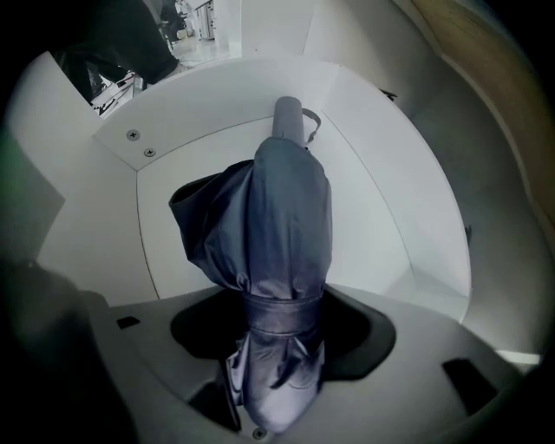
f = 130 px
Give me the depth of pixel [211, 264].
It's roughly 7 cm from the lens.

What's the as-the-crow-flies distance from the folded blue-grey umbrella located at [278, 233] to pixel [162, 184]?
It's about 35 cm.

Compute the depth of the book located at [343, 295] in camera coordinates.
This image doesn't seem to have a book in it.

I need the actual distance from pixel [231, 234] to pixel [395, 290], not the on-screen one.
Roughly 39 cm in a straight line.

